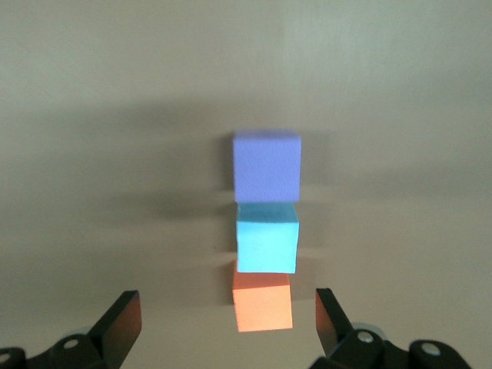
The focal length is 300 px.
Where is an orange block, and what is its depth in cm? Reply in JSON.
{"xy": [262, 294], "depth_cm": 32.0}
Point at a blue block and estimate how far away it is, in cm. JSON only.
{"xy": [267, 155], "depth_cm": 25.6}
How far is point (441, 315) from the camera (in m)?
0.401
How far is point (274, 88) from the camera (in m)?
0.297
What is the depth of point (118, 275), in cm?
38.0
